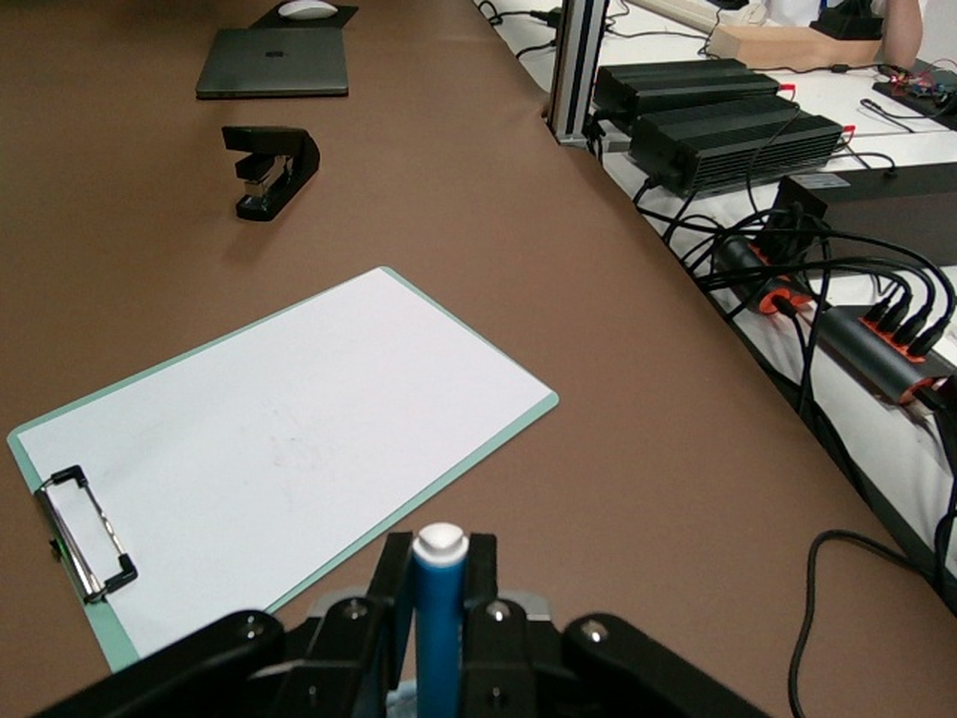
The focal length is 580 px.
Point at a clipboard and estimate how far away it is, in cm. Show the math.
Pixel: (247, 462)
Edges: (80, 548), (506, 356)
Apparent size = sqrt((506 - 80)^2 + (548 - 356)^2) = 467 px
Real size ≈ 30.1 cm
Distance from the camera = focal length * real size / apparent size = 580 * 30.1 / 467 = 37.4 cm
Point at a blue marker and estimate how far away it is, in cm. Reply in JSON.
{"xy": [440, 546], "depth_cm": 14.5}
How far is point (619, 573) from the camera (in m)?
0.335
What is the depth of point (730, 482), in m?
0.386
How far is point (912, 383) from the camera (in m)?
0.440
